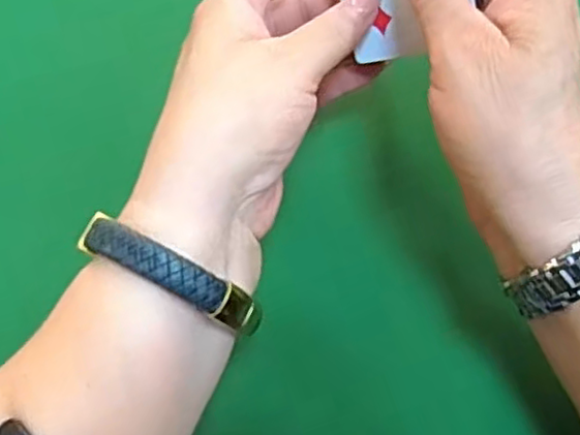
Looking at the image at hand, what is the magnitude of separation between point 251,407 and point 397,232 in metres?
0.104

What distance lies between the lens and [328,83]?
0.331 meters

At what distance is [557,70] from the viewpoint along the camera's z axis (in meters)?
0.239

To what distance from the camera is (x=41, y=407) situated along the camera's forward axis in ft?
0.744

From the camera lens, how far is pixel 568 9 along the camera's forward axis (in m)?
0.252

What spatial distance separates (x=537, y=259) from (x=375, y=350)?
0.106 meters

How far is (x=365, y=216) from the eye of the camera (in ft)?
1.124

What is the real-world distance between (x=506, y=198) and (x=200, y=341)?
0.379ft

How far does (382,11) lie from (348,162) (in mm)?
77

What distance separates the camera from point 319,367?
1.080 feet

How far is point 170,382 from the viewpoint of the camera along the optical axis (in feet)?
0.789

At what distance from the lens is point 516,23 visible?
24.9 centimetres

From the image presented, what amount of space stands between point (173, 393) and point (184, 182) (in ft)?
0.233

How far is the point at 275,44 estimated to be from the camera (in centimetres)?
26.3

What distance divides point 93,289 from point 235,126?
0.237 feet

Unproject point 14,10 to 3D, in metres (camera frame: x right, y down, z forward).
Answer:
(-0.210, -0.159, 0.544)

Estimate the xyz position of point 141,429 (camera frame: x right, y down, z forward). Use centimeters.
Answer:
(-4.8, 6.8, 23.4)

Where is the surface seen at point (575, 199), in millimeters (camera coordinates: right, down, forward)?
(95, -6, 237)
